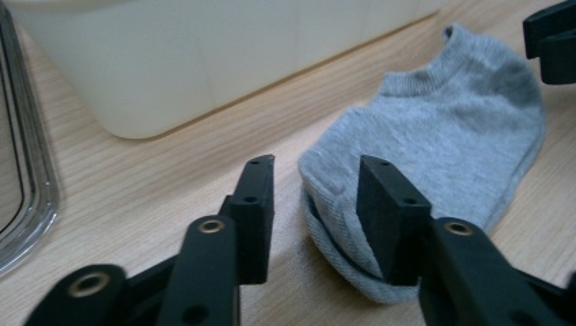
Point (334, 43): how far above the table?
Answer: It's 0.6 inches up.
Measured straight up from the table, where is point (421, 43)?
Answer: It's 0.0 inches up.
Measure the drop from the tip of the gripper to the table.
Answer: The drop is 1.1 inches.
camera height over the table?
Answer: It's 4.6 inches up.
